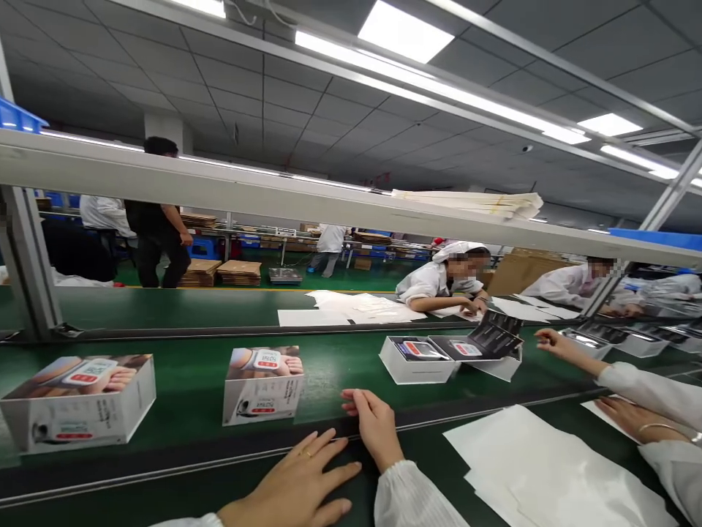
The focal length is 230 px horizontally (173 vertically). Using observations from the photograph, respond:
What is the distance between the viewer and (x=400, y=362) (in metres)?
0.547

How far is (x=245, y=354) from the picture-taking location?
0.397 metres

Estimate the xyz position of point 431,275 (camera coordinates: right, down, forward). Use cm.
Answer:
(40.1, 8.1, 119.3)

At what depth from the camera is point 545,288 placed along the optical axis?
174.4cm

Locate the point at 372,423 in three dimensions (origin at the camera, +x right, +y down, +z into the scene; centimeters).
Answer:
(3.3, 33.1, 36.0)

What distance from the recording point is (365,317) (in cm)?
86.9

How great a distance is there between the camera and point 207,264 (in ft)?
8.785

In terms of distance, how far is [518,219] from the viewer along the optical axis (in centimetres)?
37.6

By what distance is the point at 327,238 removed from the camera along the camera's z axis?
3501 mm

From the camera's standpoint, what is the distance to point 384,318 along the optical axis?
89.2 cm

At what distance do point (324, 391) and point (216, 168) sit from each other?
0.563 metres

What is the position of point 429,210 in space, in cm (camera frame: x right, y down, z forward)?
(10.1, -9.2, 30.6)

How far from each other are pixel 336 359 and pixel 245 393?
0.987ft

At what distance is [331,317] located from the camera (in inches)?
32.26

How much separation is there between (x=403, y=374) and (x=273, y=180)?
58.4 cm
